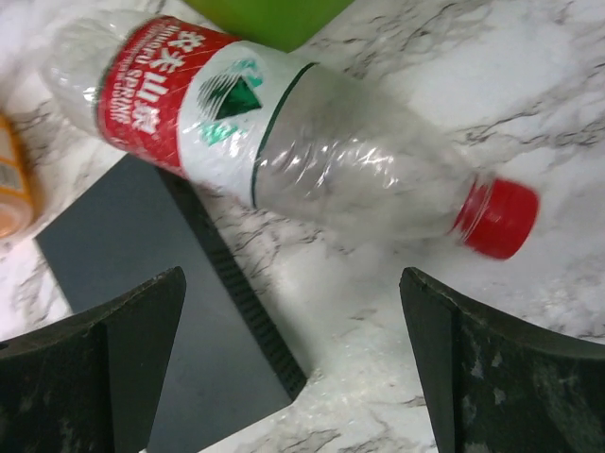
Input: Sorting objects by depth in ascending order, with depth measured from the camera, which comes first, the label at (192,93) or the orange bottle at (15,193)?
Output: The label.
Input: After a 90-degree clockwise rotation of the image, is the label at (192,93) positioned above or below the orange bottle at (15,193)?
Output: Below.
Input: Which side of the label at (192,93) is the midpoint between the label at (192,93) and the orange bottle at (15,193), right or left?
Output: Left.
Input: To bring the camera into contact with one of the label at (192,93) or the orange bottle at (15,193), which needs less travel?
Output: The label.
